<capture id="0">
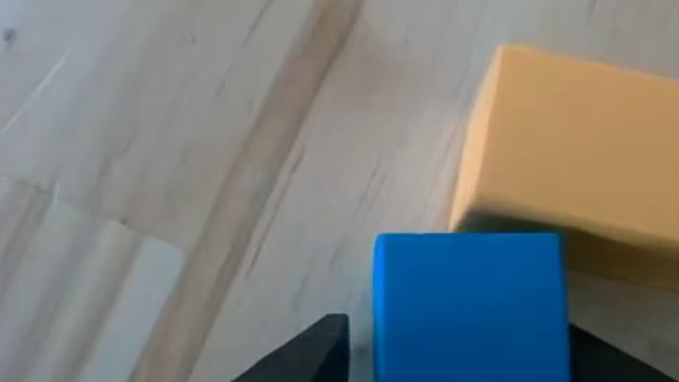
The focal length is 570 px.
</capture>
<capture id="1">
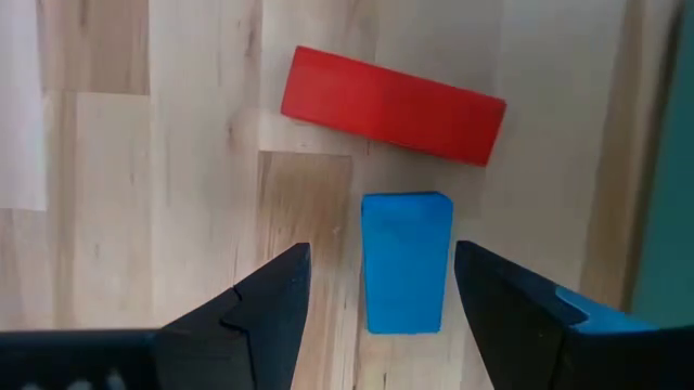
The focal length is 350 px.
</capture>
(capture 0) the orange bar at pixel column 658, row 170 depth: 8.7 cm.
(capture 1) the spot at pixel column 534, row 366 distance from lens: 6.7 cm.
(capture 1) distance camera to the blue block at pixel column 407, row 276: 12.9 cm.
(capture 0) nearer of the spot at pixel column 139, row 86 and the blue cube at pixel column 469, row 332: The blue cube at pixel column 469, row 332.
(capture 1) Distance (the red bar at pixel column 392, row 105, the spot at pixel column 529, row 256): 8.6 cm.
